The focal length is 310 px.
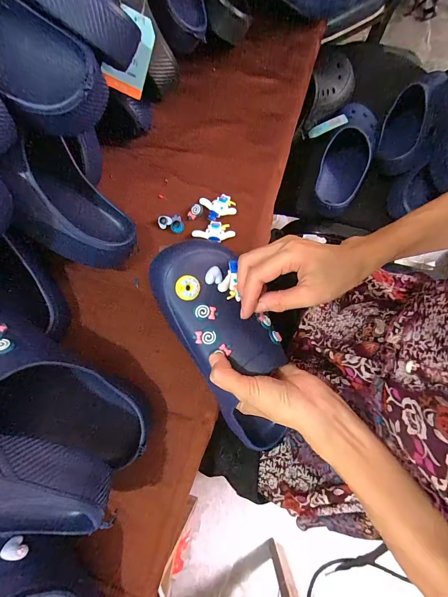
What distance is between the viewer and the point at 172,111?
491mm

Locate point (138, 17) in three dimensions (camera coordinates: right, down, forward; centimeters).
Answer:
(-9.7, -31.7, 34.5)

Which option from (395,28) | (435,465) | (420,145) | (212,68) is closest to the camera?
(435,465)

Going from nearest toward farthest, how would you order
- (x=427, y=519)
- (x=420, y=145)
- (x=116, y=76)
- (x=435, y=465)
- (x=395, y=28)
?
1. (x=435, y=465)
2. (x=427, y=519)
3. (x=116, y=76)
4. (x=420, y=145)
5. (x=395, y=28)

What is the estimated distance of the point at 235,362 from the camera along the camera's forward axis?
0.304 meters

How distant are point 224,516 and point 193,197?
92.9 centimetres

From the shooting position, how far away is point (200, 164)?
1.547 ft

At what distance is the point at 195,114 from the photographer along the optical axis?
1.610 feet

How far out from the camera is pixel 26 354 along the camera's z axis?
295 mm

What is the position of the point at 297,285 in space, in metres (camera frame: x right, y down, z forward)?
(0.071, -0.012, 0.296)

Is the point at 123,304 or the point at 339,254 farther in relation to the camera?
the point at 123,304

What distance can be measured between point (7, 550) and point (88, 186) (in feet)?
1.286

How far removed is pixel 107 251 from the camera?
0.366 m

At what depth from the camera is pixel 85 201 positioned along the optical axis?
409mm

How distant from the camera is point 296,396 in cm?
27.1

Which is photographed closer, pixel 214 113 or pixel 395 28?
pixel 214 113

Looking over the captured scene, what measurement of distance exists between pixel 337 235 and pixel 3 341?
62.1cm

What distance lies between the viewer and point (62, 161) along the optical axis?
0.383 m

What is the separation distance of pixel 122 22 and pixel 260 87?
283 millimetres

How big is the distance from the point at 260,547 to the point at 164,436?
806mm

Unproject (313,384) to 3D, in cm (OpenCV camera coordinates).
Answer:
(8.3, 8.0, 28.3)

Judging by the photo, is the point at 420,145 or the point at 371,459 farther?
the point at 420,145

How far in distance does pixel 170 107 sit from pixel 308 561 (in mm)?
1064
